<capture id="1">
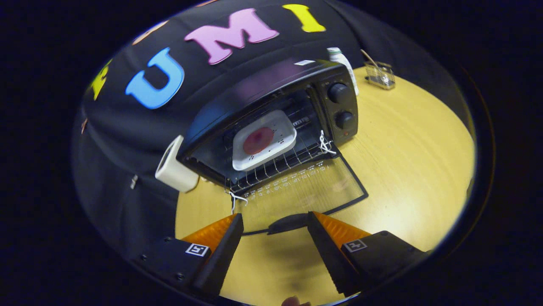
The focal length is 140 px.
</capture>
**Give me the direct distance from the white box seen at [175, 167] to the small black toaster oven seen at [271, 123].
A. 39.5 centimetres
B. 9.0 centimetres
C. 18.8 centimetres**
A

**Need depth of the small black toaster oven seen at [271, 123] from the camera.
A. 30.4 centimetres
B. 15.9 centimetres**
A

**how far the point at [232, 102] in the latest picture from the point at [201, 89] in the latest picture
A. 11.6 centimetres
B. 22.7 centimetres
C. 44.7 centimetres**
C

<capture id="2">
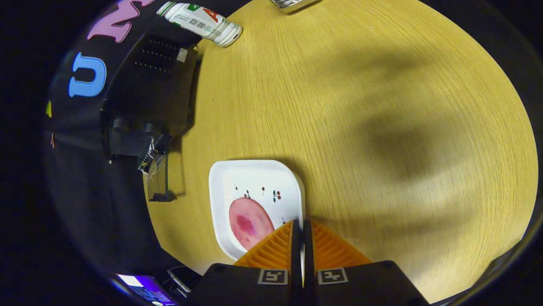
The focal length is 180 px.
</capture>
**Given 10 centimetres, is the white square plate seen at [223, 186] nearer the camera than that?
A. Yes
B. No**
B

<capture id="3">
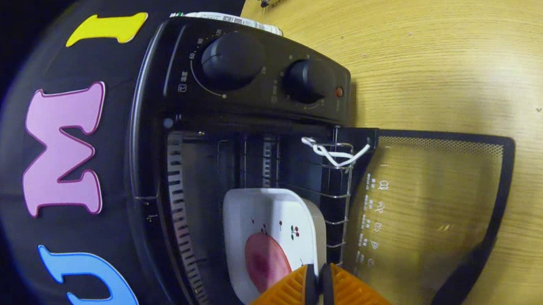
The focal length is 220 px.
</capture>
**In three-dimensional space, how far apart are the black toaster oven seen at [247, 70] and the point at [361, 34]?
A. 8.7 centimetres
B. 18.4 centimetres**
B

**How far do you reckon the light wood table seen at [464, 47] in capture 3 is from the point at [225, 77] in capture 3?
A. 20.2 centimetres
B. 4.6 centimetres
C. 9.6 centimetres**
A

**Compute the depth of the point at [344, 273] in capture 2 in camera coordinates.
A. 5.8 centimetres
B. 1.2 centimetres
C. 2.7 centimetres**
A

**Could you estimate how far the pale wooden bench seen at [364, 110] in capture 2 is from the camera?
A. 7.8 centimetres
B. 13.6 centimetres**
B

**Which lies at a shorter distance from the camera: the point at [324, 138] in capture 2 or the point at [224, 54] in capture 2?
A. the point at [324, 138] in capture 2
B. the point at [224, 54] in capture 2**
A

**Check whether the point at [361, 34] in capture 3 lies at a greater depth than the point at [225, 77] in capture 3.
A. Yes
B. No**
A

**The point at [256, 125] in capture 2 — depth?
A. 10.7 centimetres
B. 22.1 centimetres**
B

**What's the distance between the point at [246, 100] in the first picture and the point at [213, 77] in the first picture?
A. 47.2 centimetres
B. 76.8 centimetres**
A

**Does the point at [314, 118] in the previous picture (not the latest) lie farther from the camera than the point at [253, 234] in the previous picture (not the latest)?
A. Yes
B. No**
B

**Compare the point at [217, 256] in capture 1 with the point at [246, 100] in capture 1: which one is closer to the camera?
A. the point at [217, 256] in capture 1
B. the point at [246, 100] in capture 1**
A

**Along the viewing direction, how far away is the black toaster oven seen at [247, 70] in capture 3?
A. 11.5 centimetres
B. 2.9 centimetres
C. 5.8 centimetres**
A

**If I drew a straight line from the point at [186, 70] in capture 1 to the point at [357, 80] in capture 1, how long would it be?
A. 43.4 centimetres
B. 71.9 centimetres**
B

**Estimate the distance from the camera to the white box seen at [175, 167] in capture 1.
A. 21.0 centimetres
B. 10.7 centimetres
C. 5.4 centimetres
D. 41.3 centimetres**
D

